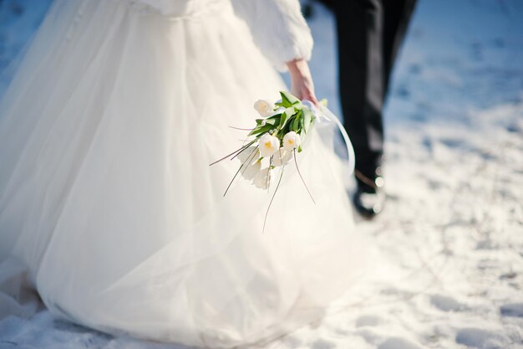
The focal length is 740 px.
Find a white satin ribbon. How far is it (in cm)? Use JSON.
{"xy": [332, 118], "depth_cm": 184.7}
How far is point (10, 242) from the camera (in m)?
2.013
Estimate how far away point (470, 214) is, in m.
2.532
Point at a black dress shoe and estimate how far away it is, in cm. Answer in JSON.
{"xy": [369, 195], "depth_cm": 258.3}
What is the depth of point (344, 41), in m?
2.477
